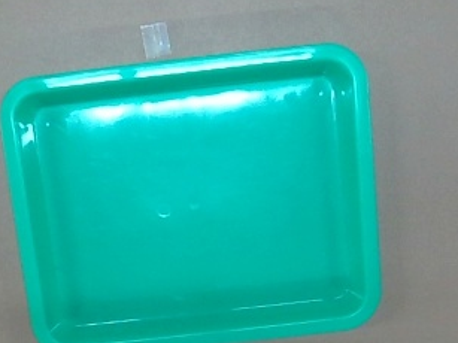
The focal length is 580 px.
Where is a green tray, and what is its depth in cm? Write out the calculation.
Location: (190, 69)
Endpoints: (16, 221), (374, 183)
Size in the image = sqrt((374 - 16)^2 + (221 - 183)^2) = 360 px
Actual size ≈ 32.9 cm
Depth = focal length * actual size / size in the image = 580 * 32.9 / 360 = 53.0 cm
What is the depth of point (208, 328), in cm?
55.9
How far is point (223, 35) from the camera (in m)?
0.536
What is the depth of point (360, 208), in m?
0.533
